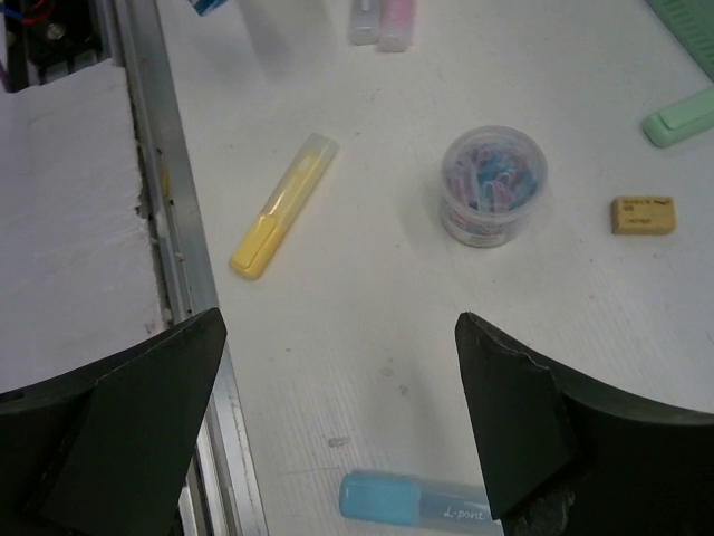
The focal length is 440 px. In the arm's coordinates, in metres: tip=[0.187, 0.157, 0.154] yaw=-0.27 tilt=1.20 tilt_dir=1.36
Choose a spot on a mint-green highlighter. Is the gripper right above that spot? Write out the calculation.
Mint-green highlighter: pixel (687, 117)
Spot straight below the gripper: (378, 366)
Offset right in the picture: about 0.200 m
Offset up in the picture: about 0.151 m
Picture right, in the arm's axes = (cos(yaw), sin(yaw)) = (cos(-0.27), sin(-0.27)) = (0.964, -0.267)
Picture up, in the arm's axes = (-sin(yaw), cos(yaw)) = (0.267, 0.964)
Move = offset right * picture right + offset up * picture up = 0.200 * (0.964, -0.267) + 0.151 * (0.267, 0.964) = (0.233, 0.092) m
Target = tip + move = (0.187, 0.157) + (0.233, 0.092) = (0.420, 0.249) m
Distance to move = sqrt(0.233^2 + 0.092^2) = 0.251 m
Lined up (within 0.02 m)? 0.251 >= 0.02, so no
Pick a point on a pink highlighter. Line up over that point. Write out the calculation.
Pink highlighter: pixel (395, 28)
Spot straight below the gripper: (378, 366)
Offset right in the picture: about 0.016 m
Offset up in the picture: about 0.256 m
Picture right, in the arm's axes = (cos(yaw), sin(yaw)) = (cos(-0.27), sin(-0.27)) = (0.964, -0.267)
Picture up, in the arm's axes = (-sin(yaw), cos(yaw)) = (0.267, 0.964)
Move = offset right * picture right + offset up * picture up = 0.016 * (0.964, -0.267) + 0.256 * (0.267, 0.964) = (0.084, 0.243) m
Target = tip + move = (0.187, 0.157) + (0.084, 0.243) = (0.271, 0.400) m
Distance to move = sqrt(0.084^2 + 0.243^2) = 0.257 m
Lined up to begin with (within 0.02 m)? 0.257 >= 0.02, so no
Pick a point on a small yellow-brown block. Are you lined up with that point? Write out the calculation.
Small yellow-brown block: pixel (636, 214)
Spot straight below the gripper: (378, 366)
Offset right in the picture: about 0.163 m
Offset up in the picture: about 0.090 m
Picture right, in the arm's axes = (cos(yaw), sin(yaw)) = (cos(-0.27), sin(-0.27)) = (0.964, -0.267)
Picture up, in the arm's axes = (-sin(yaw), cos(yaw)) = (0.267, 0.964)
Move = offset right * picture right + offset up * picture up = 0.163 * (0.964, -0.267) + 0.090 * (0.267, 0.964) = (0.181, 0.043) m
Target = tip + move = (0.187, 0.157) + (0.181, 0.043) = (0.368, 0.200) m
Distance to move = sqrt(0.181^2 + 0.043^2) = 0.186 m
Lined up (within 0.02 m)? 0.186 >= 0.02, so no
